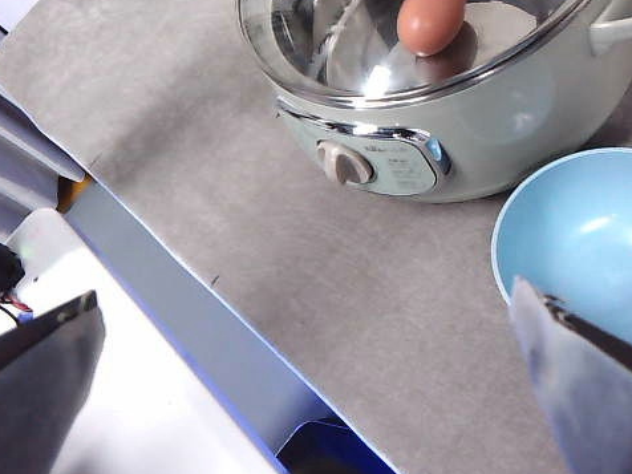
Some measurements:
<question>Along the line the hand is pointing, how far ahead of the fingertips does the white platform lie? (in centimetres) Round it. Number only.</question>
<answer>25</answer>
<question>How far is the brown egg from the end effector fingertips? (in centimetres) Round it. Number only.</question>
<answer>31</answer>
<question>image from the wrist: is it up or down to get on the white platform</question>
<answer>down</answer>
<question>gripper to the white platform: go left or go right?</question>
<answer>left</answer>
